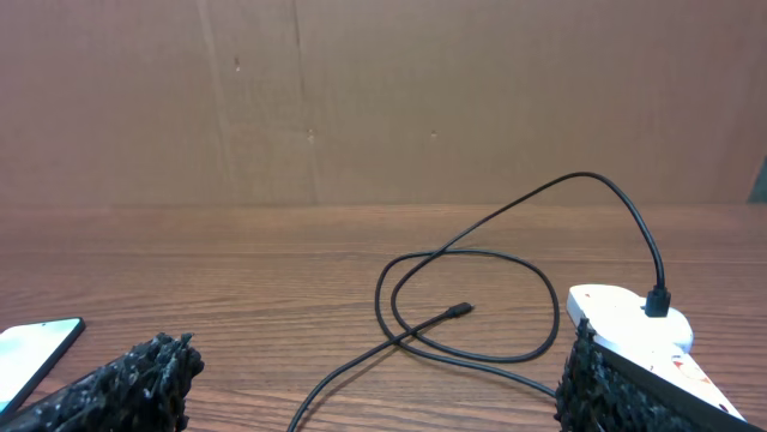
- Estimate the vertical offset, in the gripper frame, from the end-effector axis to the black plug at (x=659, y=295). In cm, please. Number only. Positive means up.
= -9.9
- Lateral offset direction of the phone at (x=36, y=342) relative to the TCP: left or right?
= left
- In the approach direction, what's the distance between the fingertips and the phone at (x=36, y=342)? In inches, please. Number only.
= 8.3
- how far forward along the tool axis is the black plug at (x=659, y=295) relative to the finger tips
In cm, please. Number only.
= 16.0
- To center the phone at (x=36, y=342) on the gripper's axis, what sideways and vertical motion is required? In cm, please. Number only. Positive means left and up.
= (33.0, -19.4)
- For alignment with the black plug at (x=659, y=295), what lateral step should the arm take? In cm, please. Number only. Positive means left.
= -20.2
